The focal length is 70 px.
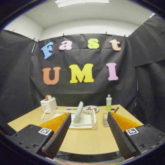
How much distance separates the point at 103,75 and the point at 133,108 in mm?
858

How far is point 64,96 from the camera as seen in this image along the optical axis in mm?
1062

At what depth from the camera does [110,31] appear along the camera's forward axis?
1046 millimetres

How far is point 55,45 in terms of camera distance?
3.517ft

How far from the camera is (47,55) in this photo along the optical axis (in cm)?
106.5

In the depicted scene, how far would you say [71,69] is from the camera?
3.508ft

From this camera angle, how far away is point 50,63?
1.07 m

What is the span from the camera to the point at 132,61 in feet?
3.29

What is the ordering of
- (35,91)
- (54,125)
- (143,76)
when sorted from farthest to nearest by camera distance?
(35,91) > (143,76) > (54,125)

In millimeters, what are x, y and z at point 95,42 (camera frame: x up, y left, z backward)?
(783, -193, -1058)

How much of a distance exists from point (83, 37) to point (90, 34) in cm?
17.2

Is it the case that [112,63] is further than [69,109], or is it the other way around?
[112,63]

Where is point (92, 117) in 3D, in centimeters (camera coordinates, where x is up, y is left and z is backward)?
(-36.0, -8.1, -59.6)

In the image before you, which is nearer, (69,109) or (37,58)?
(69,109)

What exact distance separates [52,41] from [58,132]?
1484 mm

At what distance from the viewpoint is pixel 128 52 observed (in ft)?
3.32

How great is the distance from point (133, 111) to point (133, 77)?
0.69 metres
